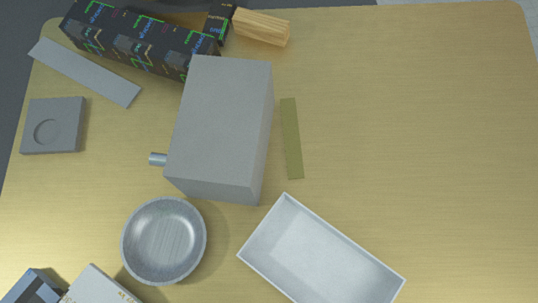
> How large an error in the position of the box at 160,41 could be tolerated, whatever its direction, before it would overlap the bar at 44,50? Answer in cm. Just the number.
0.6
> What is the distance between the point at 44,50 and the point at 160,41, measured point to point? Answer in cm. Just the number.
16.0
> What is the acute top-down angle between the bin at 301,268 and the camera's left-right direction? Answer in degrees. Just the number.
37
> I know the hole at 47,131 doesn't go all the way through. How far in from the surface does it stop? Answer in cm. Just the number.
0.3
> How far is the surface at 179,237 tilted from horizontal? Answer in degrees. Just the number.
0
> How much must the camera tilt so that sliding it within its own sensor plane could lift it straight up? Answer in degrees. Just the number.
70
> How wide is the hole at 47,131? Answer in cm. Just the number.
3.0
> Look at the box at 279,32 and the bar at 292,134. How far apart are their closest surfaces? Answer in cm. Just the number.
6.6
